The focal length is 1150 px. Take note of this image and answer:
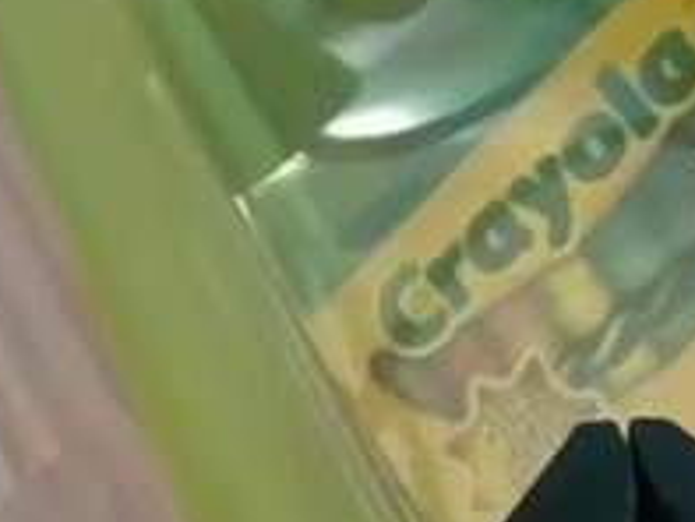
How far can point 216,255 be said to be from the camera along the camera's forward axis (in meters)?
0.179

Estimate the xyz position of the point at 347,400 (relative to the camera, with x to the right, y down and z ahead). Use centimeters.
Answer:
(0.1, 2.0, 16.6)

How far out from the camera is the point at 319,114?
18.0 cm

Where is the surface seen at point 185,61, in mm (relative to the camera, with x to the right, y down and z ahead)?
(-25, -32, 190)

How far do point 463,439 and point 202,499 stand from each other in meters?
0.043

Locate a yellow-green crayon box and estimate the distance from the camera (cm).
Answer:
(686, 308), 14.8 cm

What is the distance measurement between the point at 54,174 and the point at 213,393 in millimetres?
49

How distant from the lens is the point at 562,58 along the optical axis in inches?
6.56

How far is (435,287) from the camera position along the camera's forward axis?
0.536ft

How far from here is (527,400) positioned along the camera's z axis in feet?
0.503

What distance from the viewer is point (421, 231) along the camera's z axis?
16.7 centimetres

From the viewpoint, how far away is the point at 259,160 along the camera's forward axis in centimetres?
18.1

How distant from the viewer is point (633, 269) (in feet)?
0.497
